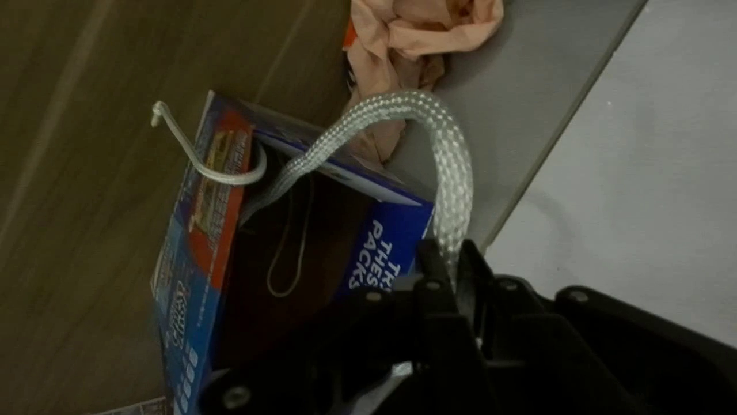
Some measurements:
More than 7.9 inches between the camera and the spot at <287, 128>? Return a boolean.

True

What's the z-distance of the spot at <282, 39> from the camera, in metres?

0.470

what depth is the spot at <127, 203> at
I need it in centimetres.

46.2

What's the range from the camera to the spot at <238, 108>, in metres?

0.347

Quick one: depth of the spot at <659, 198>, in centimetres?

30.6

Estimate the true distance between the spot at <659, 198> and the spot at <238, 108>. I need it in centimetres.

32.9

